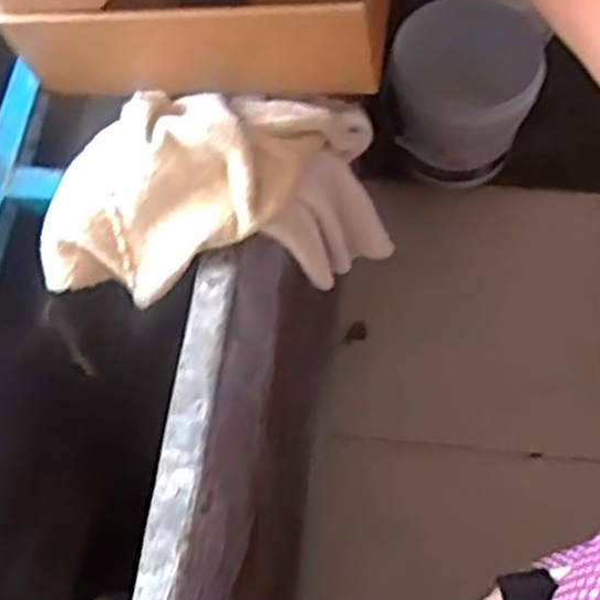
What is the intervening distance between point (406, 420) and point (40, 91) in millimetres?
998

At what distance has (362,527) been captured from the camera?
143.2 cm

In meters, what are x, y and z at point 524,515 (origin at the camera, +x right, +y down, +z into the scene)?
(0.372, 0.357, 1.452)

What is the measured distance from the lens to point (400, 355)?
5.197 feet

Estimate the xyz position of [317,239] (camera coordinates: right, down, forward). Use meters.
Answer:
(0.012, -0.042, 0.611)

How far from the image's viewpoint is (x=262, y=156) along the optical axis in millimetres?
553

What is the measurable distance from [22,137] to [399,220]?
1149 mm

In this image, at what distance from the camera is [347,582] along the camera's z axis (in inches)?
54.72

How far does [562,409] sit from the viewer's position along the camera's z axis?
4.980 ft

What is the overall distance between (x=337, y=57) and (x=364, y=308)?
1059mm

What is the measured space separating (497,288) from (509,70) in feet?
1.318

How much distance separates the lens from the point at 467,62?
1.497 m

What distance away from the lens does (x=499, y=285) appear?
5.447ft

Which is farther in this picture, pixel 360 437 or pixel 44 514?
pixel 360 437

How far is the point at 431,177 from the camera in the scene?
170.5cm

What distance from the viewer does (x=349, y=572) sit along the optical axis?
4.585ft

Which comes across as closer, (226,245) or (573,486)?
(226,245)

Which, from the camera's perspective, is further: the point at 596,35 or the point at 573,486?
the point at 573,486

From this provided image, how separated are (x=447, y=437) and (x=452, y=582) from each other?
236 mm

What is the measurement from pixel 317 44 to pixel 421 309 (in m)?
1.114

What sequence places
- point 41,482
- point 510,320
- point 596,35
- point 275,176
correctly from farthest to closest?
point 510,320 → point 41,482 → point 275,176 → point 596,35

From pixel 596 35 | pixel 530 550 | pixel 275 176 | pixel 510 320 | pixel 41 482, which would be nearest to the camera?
pixel 596 35

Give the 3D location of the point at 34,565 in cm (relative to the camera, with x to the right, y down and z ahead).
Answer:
(-28.7, 28.7, 94.2)
